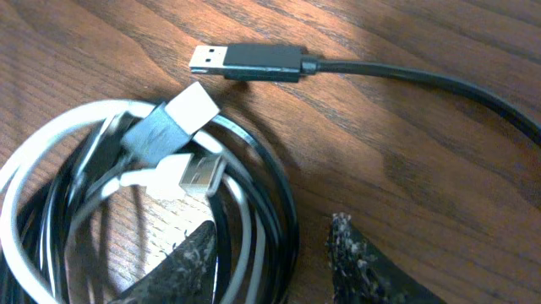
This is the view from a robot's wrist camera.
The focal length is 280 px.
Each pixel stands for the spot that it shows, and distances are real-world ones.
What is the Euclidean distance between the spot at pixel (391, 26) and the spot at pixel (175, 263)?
about 10.7 centimeters

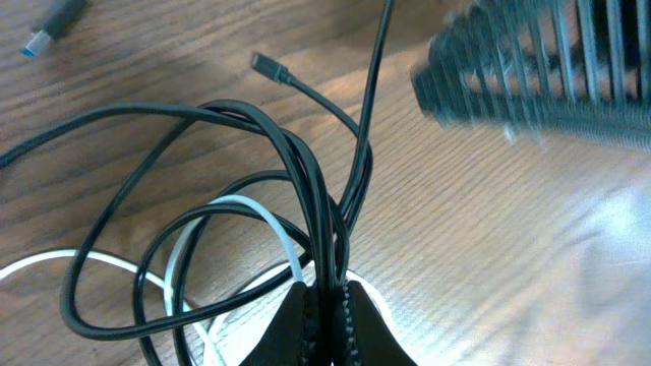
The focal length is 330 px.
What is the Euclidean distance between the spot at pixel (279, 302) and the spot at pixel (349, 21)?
about 18.3 centimeters

